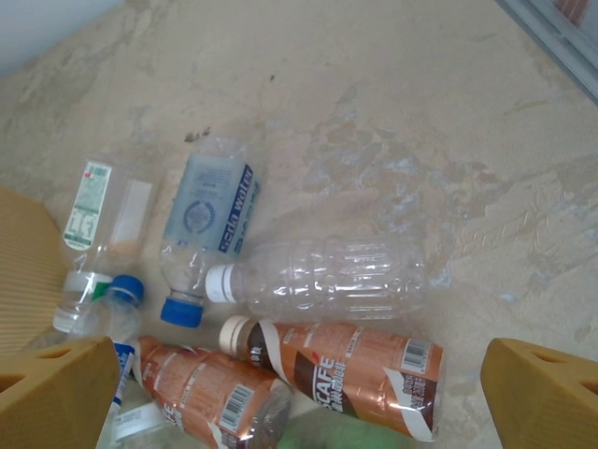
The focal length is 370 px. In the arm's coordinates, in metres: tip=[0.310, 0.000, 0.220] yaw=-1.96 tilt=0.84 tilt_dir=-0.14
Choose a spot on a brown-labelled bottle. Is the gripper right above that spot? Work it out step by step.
Brown-labelled bottle: at (346, 369)
Spot straight below the gripper: (364, 354)
Error right in the image ≈ -0.011 m
Error up in the image ≈ -0.009 m
Image right, in the arm's axes = (cos(yaw), sin(yaw)) = (cos(-1.96), sin(-1.96)) = (-0.379, -0.925)
Image up, in the arm's axes = (-sin(yaw), cos(yaw)) = (0.925, -0.379)
Move = error right × image right + error up × image up = -0.011 × (-0.379, -0.925) + (-0.009) × (0.925, -0.379) = (-0.004, 0.014) m
New position = tip + move = (0.310, 0.000) + (-0.004, 0.014) = (0.306, 0.014) m
Distance to move = √((-0.004)² + 0.014²) = 0.015 m
Lined up (within 0.02 m)? 0.015 < 0.02, so yes
